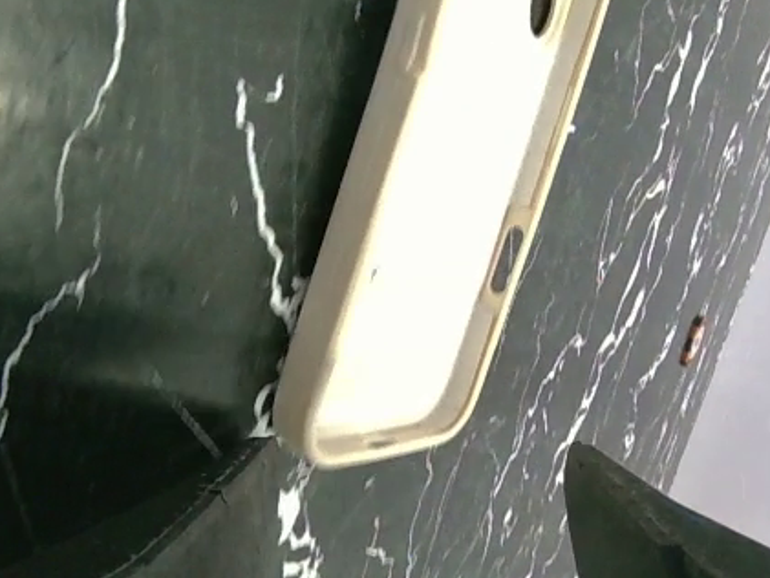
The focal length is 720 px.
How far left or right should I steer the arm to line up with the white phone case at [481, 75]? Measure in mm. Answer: 14 millimetres to the right.
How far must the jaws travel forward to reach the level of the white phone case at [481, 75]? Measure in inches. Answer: 3.1 inches.
